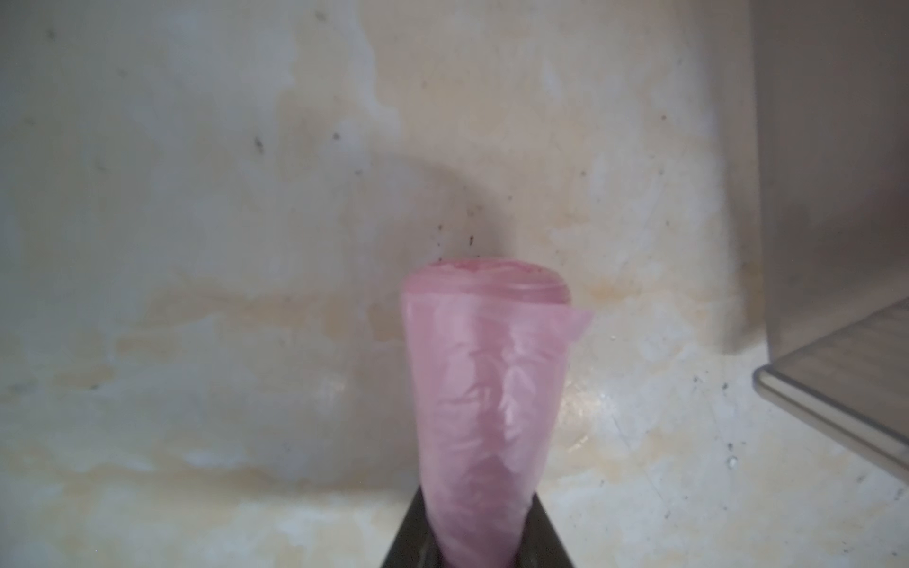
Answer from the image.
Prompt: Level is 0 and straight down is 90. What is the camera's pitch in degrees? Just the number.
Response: 77

